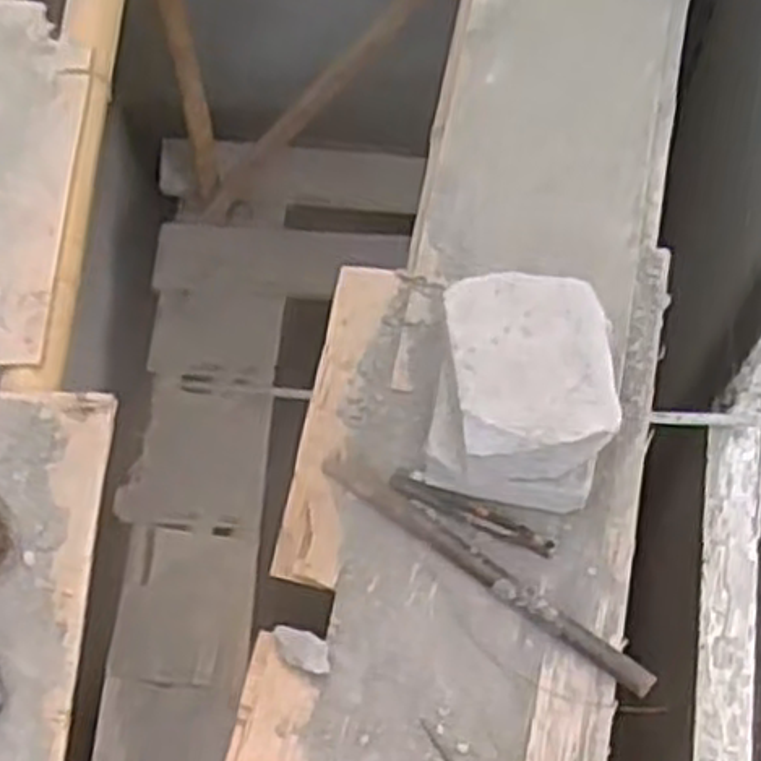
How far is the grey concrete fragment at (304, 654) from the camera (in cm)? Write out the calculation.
Edges: (271, 633), (329, 655)
True size ≈ 7.2 cm
Size in pixels = √((329 - 271)² + (655 - 633)²) = 62 px
Focal length ≈ 1110 px
Depth = focal length · true size / size in pixels = 1110 · 7.2 / 62 = 128.9 cm
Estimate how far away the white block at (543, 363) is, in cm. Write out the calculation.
Edges: (531, 274), (531, 480)
True size ≈ 23.7 cm
Size in pixels = 480 - 274 = 206 px
Depth = focal length · true size / size in pixels = 1110 · 23.7 / 206 = 127.7 cm
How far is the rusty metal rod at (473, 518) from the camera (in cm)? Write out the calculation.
Edges: (392, 476), (552, 552)
True size ≈ 22.0 cm
Size in pixels = √((552 - 392)² + (552 - 476)²) = 177 px
Depth = focal length · true size / size in pixels = 1110 · 22.0 / 177 = 138.0 cm
